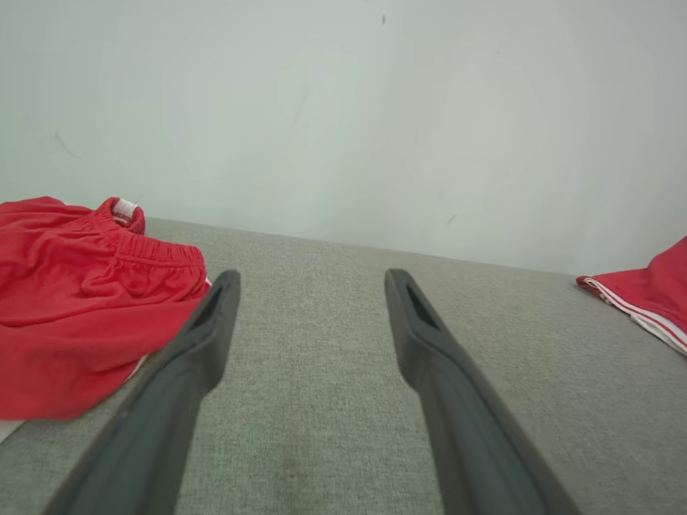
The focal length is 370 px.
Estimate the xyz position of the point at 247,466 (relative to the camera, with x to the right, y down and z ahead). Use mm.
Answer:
(-40, 87, 151)

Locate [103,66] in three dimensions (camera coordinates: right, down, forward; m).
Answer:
(-0.289, -0.232, 0.399)

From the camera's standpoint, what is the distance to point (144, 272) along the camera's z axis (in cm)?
20.2

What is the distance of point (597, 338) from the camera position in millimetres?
315

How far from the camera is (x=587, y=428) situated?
8.55 inches

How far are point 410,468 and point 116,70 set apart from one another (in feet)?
1.645

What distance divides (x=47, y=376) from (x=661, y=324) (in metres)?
0.461

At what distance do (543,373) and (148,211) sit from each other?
1.592 feet

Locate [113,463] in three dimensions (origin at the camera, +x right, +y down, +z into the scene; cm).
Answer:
(-3.5, 3.2, 5.3)

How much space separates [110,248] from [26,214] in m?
0.073

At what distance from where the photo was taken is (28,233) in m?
0.204

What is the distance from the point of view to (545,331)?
30.3 cm

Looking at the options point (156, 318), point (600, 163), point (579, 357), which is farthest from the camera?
point (600, 163)

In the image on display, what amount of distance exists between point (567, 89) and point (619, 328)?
343mm

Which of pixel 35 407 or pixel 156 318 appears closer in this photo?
pixel 35 407

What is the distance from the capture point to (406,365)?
0.084m

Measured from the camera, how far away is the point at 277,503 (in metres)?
0.142

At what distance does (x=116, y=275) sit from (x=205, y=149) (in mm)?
311

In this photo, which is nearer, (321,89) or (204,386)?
(204,386)

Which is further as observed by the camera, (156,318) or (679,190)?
(679,190)

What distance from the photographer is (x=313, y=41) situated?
1.413ft

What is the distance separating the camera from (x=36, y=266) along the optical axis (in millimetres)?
198

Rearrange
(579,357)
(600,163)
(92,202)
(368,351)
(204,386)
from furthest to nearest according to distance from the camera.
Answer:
(600,163) > (92,202) > (579,357) > (368,351) > (204,386)
